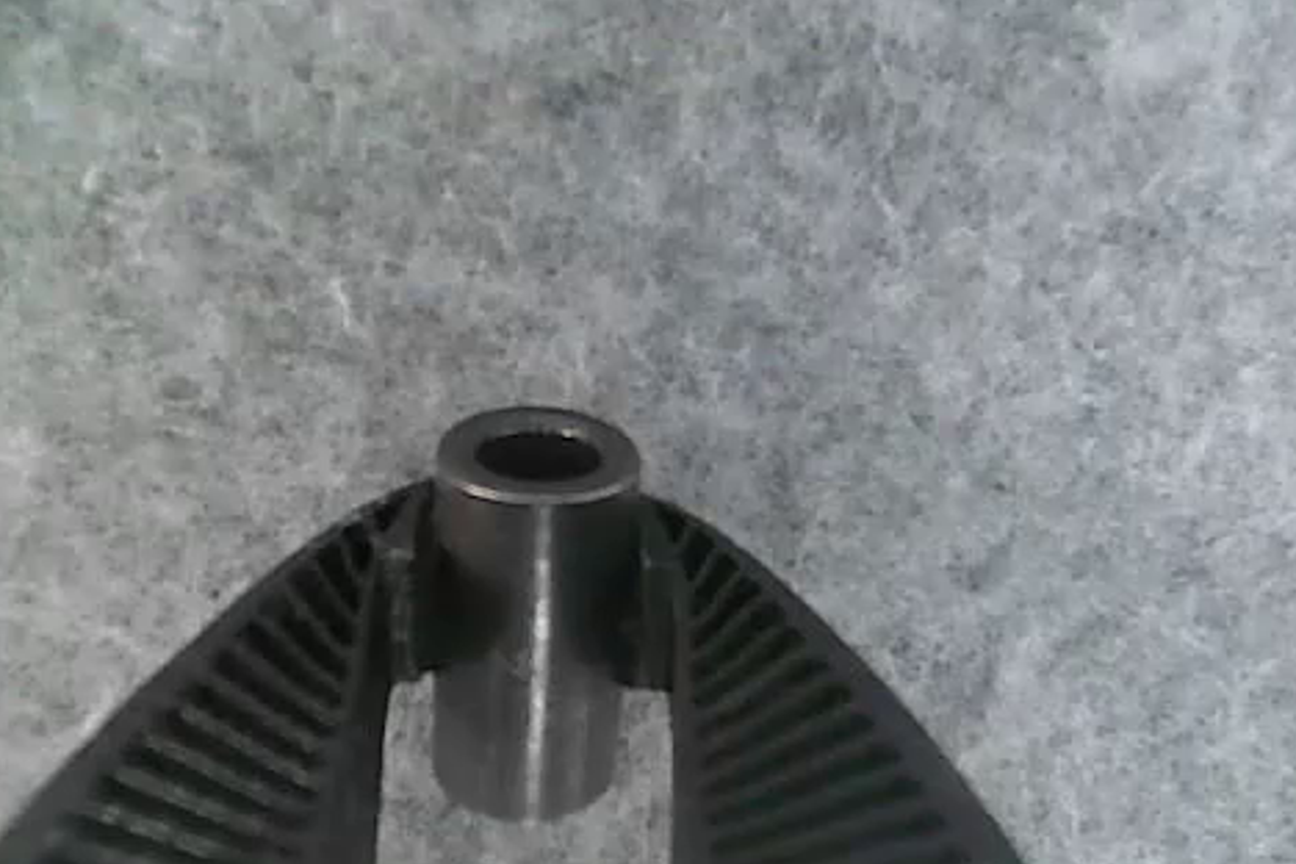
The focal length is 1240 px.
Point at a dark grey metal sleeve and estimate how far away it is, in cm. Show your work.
Location: (538, 486)
Opposite edges: (535, 408), (535, 818)
Size in pixels = 818 - 408 = 410 px
True size ~ 3.9 cm
Depth = focal length * true size / size in pixels = 1240 * 3.9 / 410 = 11.8 cm
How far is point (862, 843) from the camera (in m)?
0.084
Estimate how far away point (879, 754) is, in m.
0.091
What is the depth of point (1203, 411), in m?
0.141
